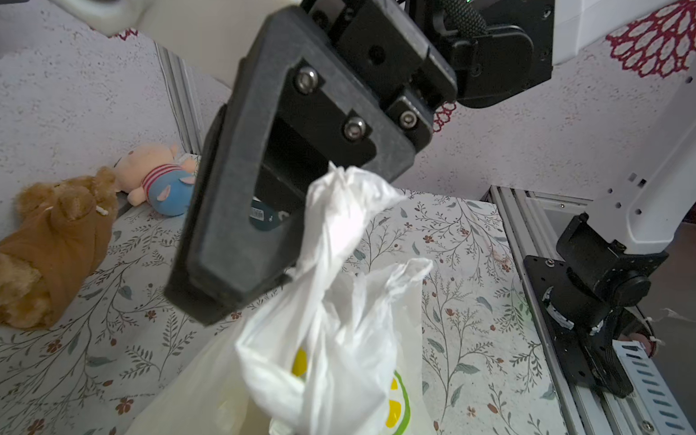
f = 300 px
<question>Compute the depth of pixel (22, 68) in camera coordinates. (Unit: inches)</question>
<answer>It's 16 inches away.</answer>
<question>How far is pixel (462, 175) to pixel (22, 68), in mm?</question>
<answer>That's roughly 784 millimeters.</answer>
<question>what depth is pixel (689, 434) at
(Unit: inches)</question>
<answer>Close to 13 inches.</answer>
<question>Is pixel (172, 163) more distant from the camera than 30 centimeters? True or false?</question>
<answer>true</answer>
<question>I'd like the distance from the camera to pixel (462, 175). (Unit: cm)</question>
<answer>Close to 70 centimeters.</answer>
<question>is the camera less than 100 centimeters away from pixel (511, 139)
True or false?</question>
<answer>true</answer>
